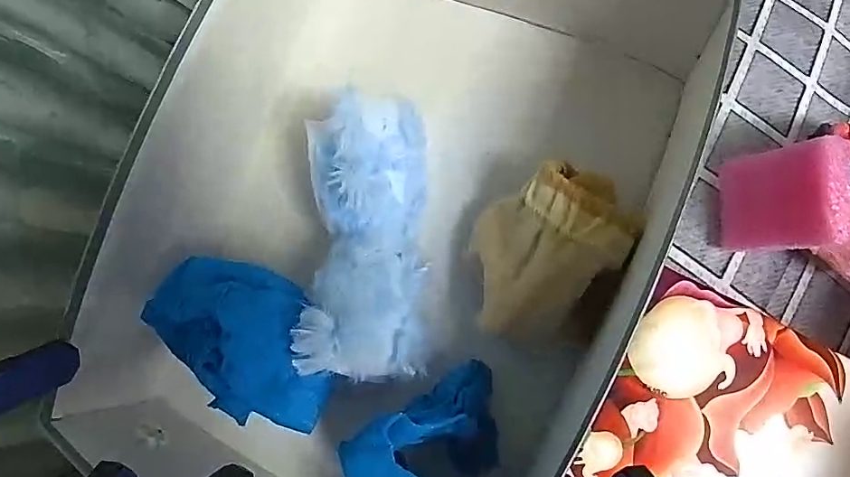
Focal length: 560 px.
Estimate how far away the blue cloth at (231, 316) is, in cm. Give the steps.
Actual size: about 9.0 cm
Edges: (186, 259), (316, 422)
Apparent size = sqrt((316 - 186)^2 + (422 - 259)^2) = 208 px
Distance = focal length * actual size / apparent size = 560 * 9.0 / 208 = 24.2 cm
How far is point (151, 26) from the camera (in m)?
0.624
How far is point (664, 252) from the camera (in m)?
0.149
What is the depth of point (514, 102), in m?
0.255
